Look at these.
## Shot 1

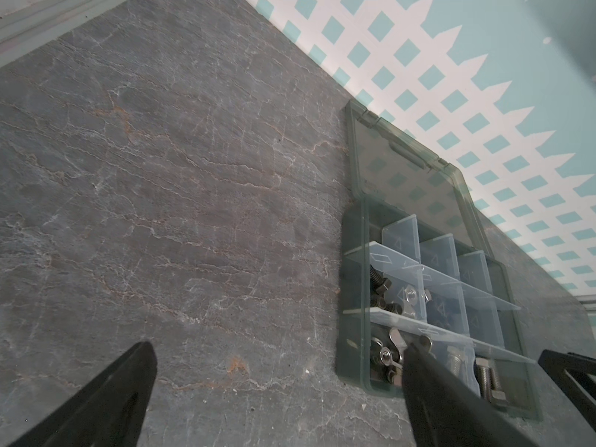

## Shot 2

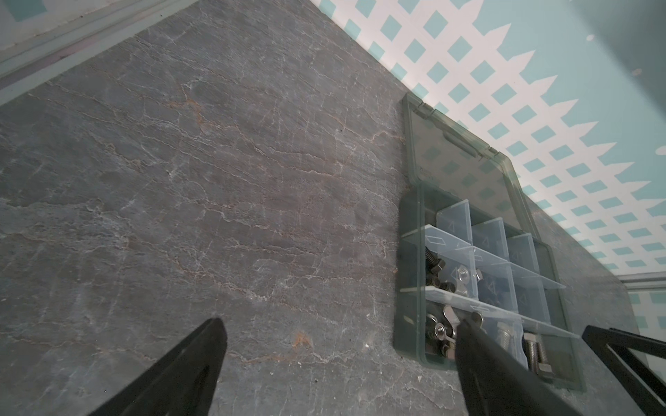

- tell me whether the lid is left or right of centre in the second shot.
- right
